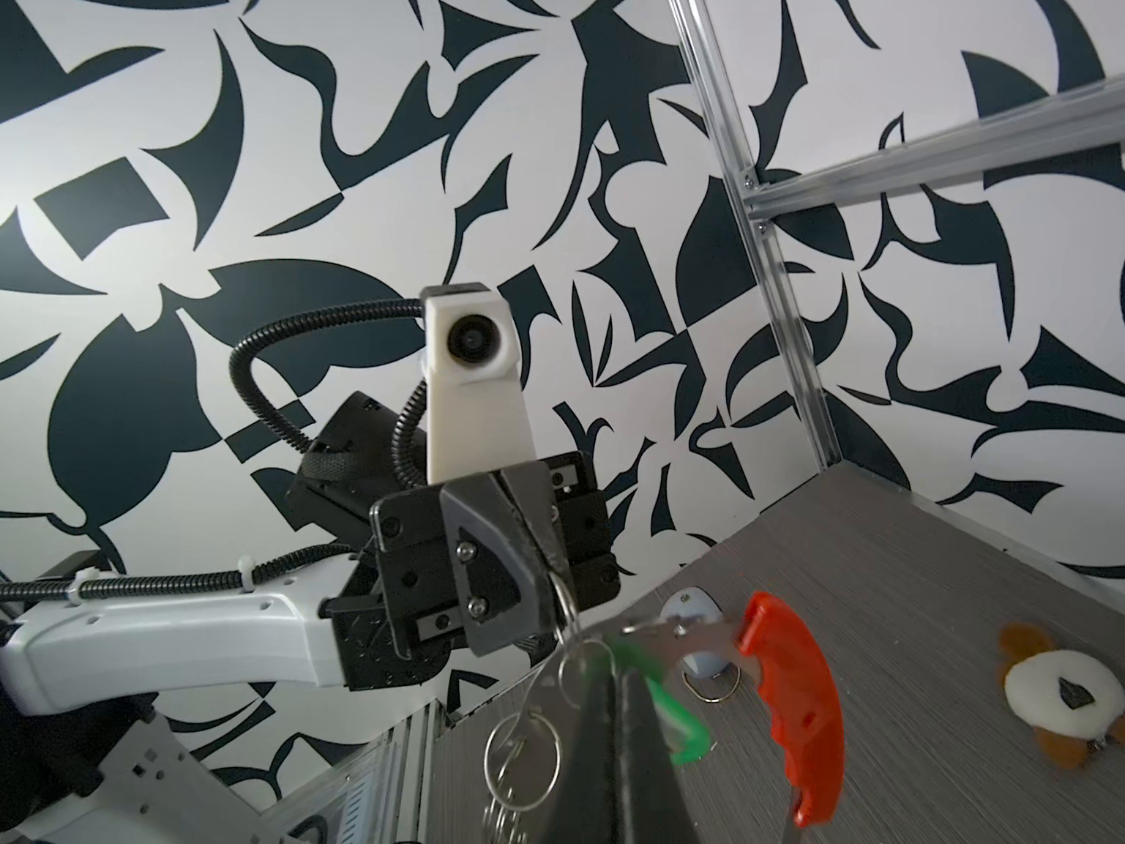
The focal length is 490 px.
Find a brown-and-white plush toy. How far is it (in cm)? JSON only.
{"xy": [1068, 699], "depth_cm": 37.9}
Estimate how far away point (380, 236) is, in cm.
59.4
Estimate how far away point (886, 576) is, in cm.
57.9
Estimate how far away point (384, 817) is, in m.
0.614
